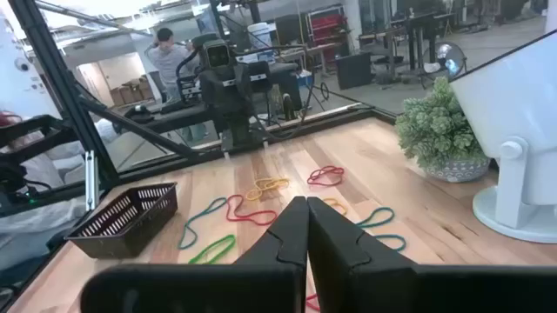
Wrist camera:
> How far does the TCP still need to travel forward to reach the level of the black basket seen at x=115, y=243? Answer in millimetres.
237 millimetres
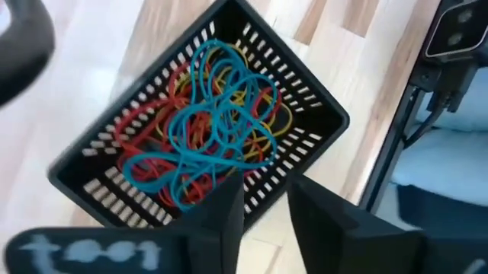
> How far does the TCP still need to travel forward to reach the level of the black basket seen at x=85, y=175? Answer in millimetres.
39 millimetres
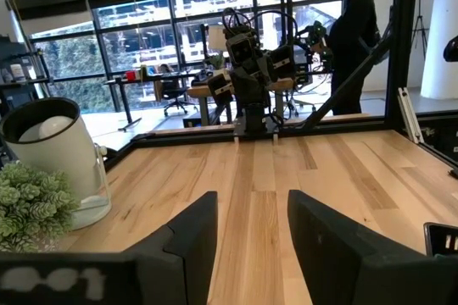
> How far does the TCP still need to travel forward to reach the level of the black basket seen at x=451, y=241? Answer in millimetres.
129 millimetres
